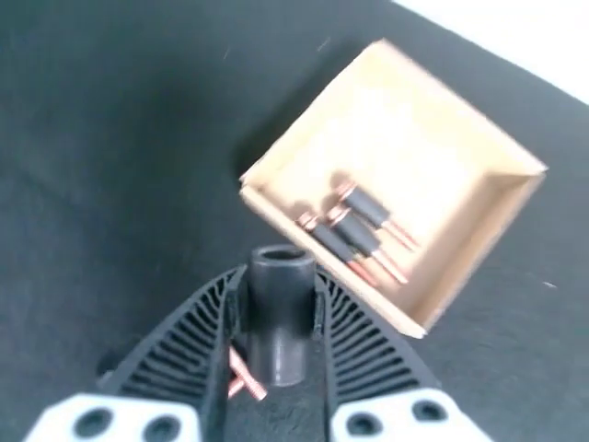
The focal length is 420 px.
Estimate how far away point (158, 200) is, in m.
0.33
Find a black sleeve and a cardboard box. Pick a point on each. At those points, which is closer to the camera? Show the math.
Black sleeve: at (278, 322), depth ≈ 11.9 cm
Cardboard box: at (442, 152), depth ≈ 34.1 cm
Comparison: 11.9 < 34.1
Answer: black sleeve
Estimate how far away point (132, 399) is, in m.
0.08
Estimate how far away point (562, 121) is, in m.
0.36
